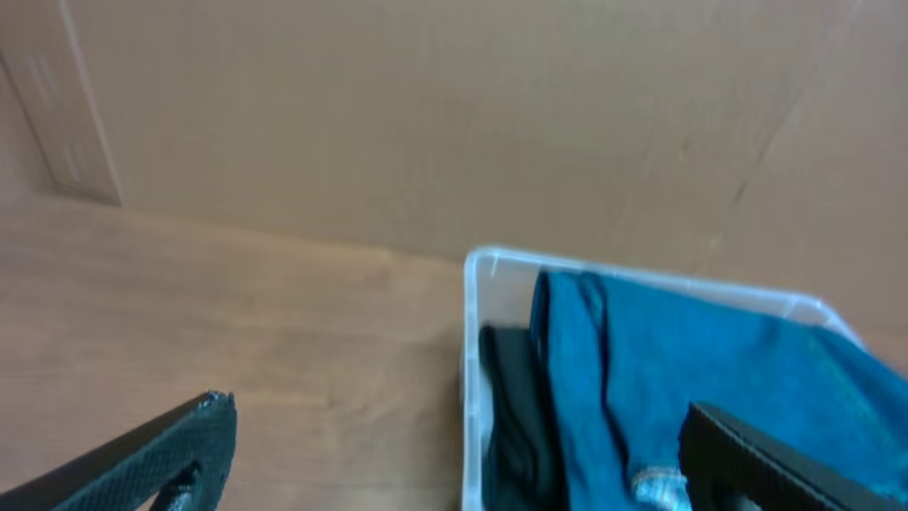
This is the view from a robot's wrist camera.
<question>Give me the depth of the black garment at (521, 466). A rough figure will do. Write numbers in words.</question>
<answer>thirteen inches</answer>
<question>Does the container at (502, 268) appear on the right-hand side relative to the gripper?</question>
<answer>yes</answer>
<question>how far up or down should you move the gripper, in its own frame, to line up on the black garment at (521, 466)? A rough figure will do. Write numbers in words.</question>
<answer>eight inches down</answer>
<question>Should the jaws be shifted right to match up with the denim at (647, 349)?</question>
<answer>yes</answer>
